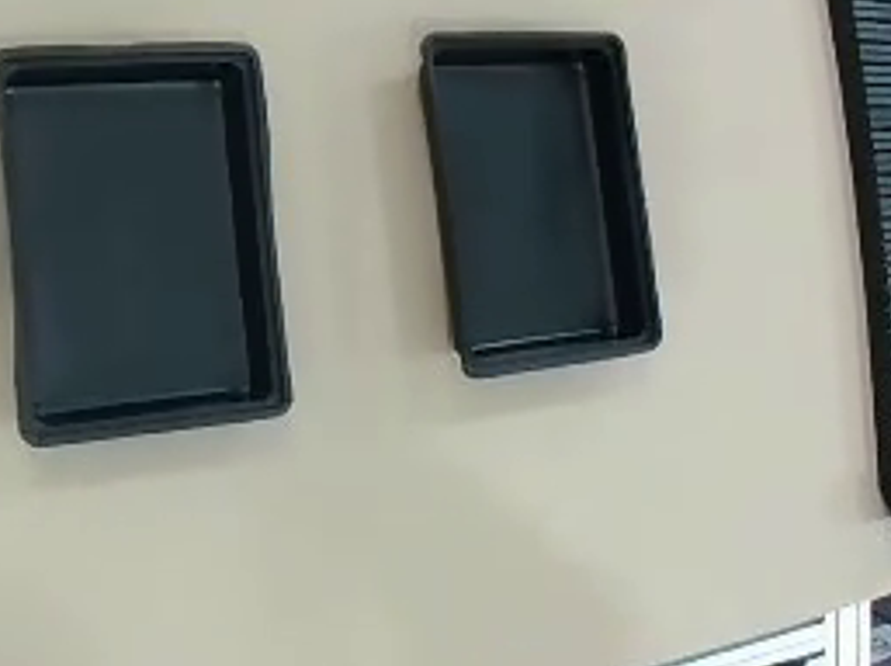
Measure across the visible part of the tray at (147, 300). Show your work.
Actual span ≈ 13.1 cm
Edges: (11, 249), (270, 228)
Span in the image = √((270 − 11)² + (249 − 228)²) = 260 px
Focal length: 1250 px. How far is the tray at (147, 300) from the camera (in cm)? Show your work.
Distance from the camera = focal length × actual span / span in the image = 1250 × 13.1 / 260 = 63.0 cm
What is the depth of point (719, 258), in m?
0.761
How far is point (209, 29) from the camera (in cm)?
63.5
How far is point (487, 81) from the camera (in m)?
0.694
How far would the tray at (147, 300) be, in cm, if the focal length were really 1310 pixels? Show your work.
Distance from the camera = focal length × actual span / span in the image = 1310 × 13.1 / 260 = 66.0 cm
